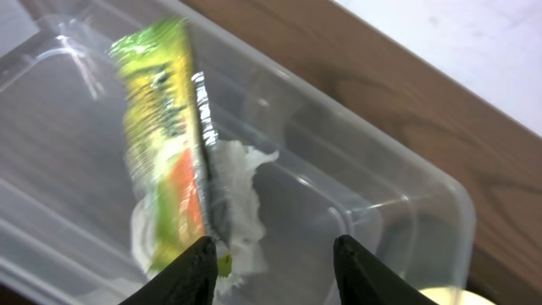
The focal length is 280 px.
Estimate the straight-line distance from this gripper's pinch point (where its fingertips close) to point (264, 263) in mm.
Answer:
122

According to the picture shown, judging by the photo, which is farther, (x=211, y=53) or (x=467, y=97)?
(x=467, y=97)

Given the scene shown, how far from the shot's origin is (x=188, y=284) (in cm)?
6.7

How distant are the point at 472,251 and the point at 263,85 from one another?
24.8cm

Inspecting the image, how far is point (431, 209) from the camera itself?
0.848 feet

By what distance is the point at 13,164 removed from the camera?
0.622 ft

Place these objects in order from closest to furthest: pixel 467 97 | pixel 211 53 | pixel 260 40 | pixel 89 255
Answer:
pixel 89 255 < pixel 211 53 < pixel 260 40 < pixel 467 97

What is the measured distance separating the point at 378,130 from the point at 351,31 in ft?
0.404

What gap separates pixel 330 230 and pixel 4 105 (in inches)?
10.43

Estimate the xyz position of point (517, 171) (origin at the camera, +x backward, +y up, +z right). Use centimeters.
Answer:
(-30.2, -2.0, 27.2)

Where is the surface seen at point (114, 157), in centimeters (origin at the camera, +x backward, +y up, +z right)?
(-20.5, -0.3, -11.9)

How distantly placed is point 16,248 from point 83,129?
8.8 cm

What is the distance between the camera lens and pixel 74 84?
216 mm

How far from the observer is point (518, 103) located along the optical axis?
307 mm

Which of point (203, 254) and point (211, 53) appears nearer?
point (203, 254)

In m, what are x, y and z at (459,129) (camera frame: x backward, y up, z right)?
(-0.303, 0.027, 0.207)

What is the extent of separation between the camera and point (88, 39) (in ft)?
0.762

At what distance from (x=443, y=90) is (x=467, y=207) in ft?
0.444

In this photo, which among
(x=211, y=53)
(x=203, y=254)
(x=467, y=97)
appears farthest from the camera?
(x=467, y=97)

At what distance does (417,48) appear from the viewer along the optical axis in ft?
1.034

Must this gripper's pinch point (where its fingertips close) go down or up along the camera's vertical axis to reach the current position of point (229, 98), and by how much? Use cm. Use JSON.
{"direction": "up", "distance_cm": 8.2}

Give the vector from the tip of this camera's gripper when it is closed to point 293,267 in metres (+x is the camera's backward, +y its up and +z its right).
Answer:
(-0.115, -0.054, 0.017)

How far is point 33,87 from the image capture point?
20.9 cm

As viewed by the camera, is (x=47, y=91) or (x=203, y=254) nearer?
(x=203, y=254)

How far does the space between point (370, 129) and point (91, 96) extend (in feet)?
0.819

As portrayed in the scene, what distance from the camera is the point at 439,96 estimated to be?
31.3 centimetres

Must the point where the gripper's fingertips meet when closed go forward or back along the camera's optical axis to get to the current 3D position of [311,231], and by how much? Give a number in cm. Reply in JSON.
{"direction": "forward", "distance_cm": 12.7}
